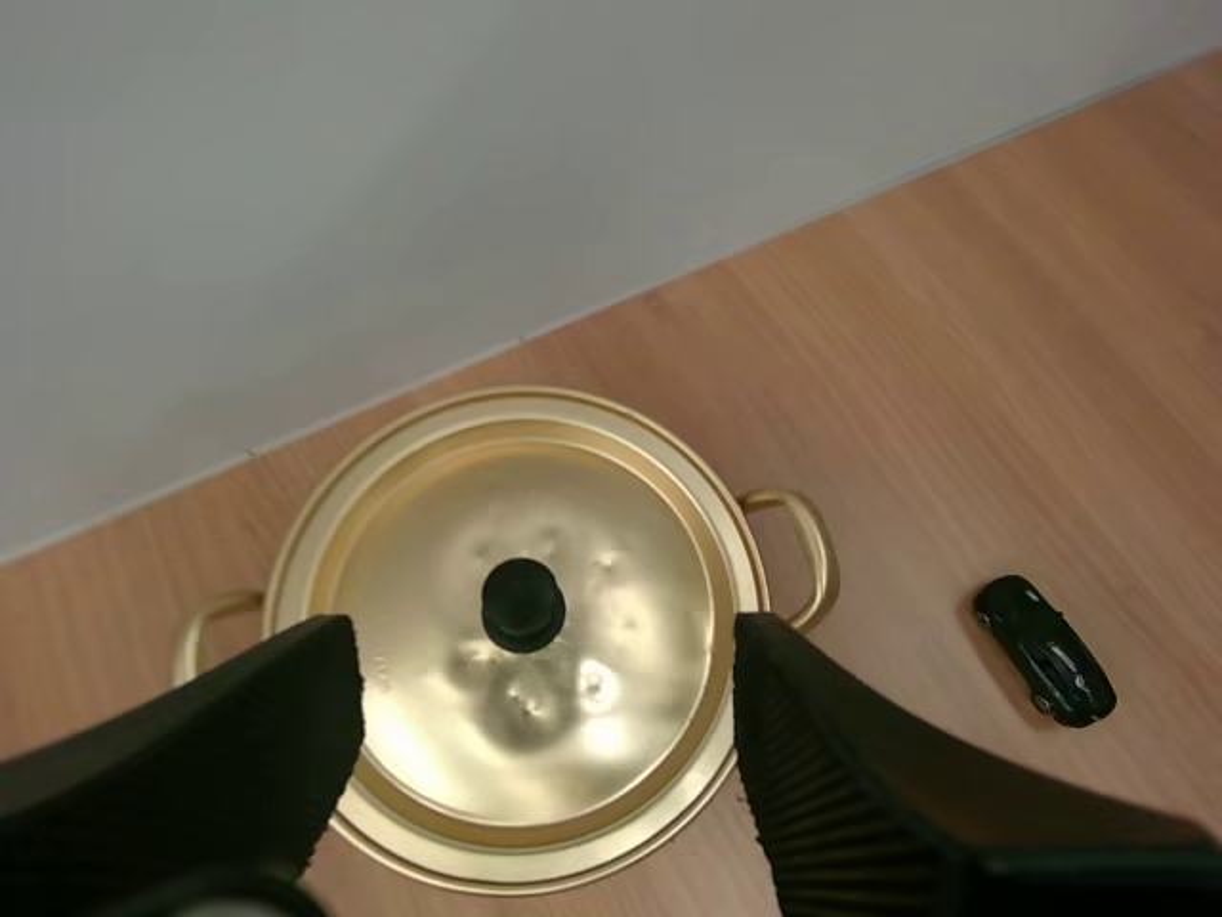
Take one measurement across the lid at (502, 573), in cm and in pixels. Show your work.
True span ≈ 16.7 cm
Edges: (440, 404), (612, 872)
Apparent span = √((612 − 440)² + (872 − 404)²) = 499 px
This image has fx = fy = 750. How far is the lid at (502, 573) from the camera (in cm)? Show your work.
Distance from the camera = focal length × true span / apparent span = 750 × 16.7 / 499 = 25.1 cm
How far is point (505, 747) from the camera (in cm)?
23.3
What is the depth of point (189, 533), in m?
0.33
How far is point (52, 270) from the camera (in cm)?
20.8
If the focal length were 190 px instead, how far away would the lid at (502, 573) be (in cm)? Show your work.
Distance from the camera = focal length × true span / apparent span = 190 × 16.7 / 499 = 6.4 cm
